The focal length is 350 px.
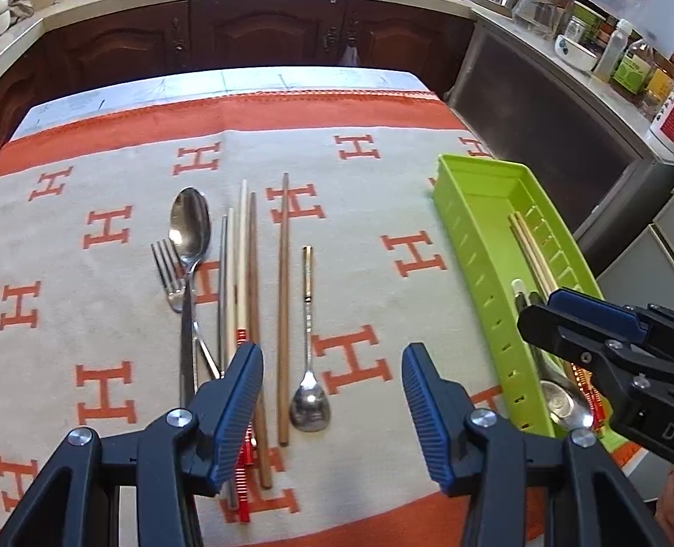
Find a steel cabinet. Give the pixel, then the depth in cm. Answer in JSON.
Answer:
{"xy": [544, 125], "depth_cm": 64.4}

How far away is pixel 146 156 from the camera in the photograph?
31.7 centimetres

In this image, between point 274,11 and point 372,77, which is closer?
point 372,77

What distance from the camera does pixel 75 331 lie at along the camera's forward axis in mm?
206

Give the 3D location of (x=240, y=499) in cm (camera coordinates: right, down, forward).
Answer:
(-5.5, 13.1, 16.7)

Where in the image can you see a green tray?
[481,216]

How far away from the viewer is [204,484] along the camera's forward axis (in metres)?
0.065

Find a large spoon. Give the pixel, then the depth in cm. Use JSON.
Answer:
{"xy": [191, 228], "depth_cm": 25.7}

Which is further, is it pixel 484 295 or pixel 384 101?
pixel 384 101

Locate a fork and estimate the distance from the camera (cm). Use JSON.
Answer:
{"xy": [168, 268], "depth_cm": 25.1}

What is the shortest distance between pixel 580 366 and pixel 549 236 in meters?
0.238

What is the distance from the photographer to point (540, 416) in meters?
0.188

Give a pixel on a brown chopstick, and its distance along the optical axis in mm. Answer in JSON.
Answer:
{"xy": [283, 308], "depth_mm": 247}

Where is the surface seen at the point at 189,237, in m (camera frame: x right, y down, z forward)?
(-0.114, -0.027, 0.256)

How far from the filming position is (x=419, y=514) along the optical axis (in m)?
0.180

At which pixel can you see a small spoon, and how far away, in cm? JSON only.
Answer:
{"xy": [309, 400], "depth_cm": 21.4}

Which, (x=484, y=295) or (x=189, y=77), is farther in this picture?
(x=189, y=77)

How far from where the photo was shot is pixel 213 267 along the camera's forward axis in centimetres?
25.9

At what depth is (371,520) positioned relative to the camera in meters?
0.176

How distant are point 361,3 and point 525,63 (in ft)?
1.365

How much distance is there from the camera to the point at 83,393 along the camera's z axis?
0.604 ft

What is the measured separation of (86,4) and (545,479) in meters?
0.915

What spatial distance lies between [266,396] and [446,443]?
0.527ft
